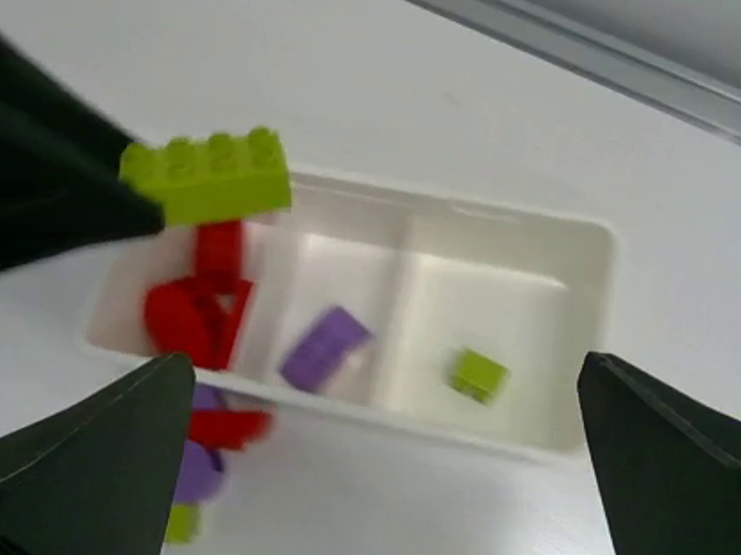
1. Does `assert z(the green lego near <227, 177>) >= z(the purple lego near <334, 336>)` pass, with z the distance along the camera's optical axis?
no
2. If this were one lens of a stereo pair, which would show the smaller disparity between left and right images: the green lego near <227, 177> or the purple lego near <334, 336>?
the purple lego
